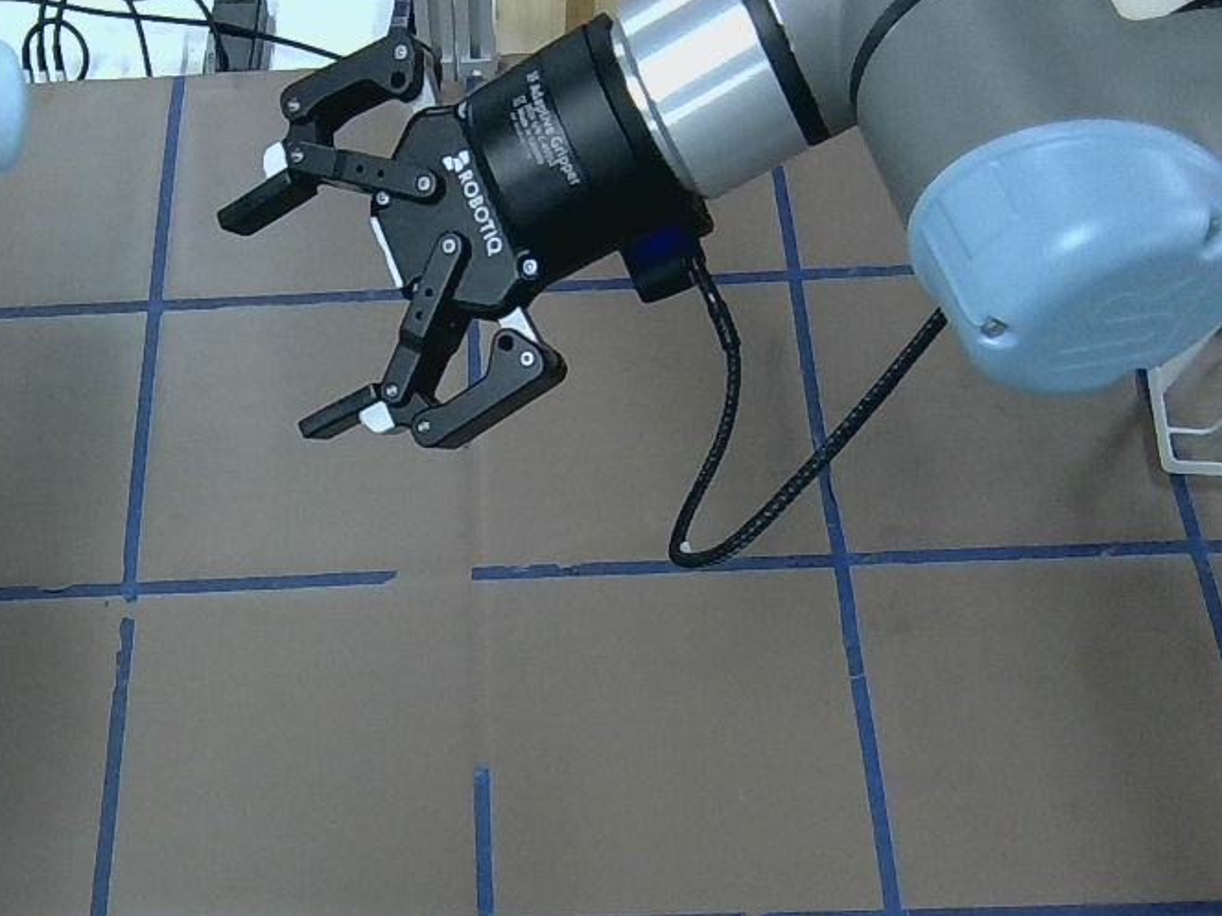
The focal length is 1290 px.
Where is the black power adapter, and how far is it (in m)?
(240, 35), 1.185 m
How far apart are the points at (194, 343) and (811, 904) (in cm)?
59.4
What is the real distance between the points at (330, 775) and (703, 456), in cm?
34.4
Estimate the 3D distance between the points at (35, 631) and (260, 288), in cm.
31.5
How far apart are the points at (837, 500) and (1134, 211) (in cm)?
58.8
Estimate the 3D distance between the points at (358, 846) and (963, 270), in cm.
55.9
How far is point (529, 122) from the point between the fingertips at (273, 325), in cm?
14.1
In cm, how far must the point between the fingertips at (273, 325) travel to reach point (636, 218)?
15.7
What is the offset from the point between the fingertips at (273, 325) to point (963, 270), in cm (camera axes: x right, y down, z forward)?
20.9, 2.2, -17.7
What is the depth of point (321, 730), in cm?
84.1
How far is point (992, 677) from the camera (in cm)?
83.3
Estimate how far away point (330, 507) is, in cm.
90.9
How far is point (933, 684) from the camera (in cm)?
83.5
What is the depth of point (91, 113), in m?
1.086
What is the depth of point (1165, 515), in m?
0.872
